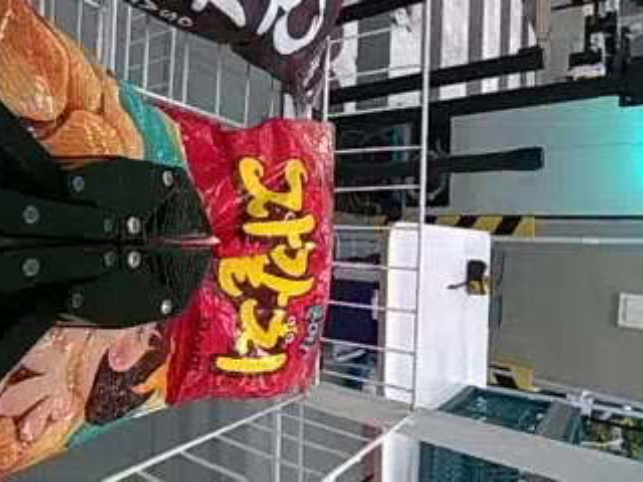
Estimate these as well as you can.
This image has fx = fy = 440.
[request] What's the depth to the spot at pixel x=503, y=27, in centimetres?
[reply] 385.1
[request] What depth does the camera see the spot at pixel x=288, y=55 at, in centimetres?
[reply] 25.6
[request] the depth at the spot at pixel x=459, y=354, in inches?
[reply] 38.4
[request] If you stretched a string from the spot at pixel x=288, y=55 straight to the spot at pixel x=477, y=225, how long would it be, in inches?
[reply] 65.2
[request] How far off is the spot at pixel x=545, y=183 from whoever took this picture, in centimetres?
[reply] 173.6
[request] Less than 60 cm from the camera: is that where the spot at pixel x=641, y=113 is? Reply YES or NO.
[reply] NO
